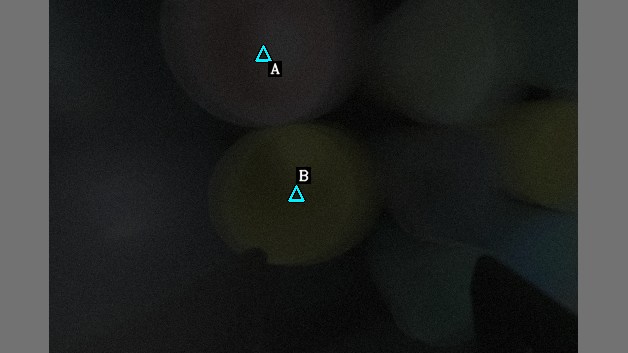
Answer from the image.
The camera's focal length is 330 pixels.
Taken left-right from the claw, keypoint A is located 0.05m left.
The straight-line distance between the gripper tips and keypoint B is 0.09m.
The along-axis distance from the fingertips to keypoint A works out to 0.09m.
